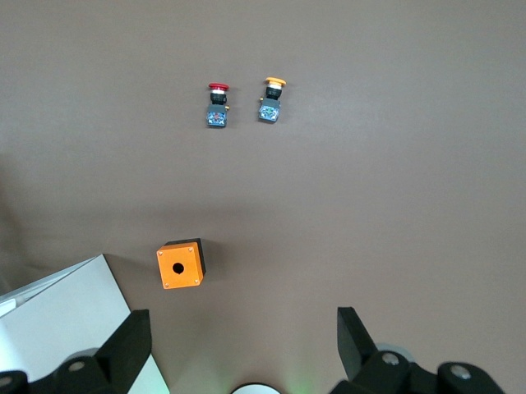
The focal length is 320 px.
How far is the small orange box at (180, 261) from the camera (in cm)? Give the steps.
True span ≈ 9.1 cm
Opposite edges: (178, 240), (184, 287)
Span in pixels = √((184 − 178)² + (287 − 240)²) = 47 px
Depth = focal length × true span / span in pixels = 320 × 9.1 / 47 = 62.0 cm
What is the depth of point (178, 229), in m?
0.659
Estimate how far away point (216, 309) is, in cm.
68.6
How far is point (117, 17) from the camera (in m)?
0.597
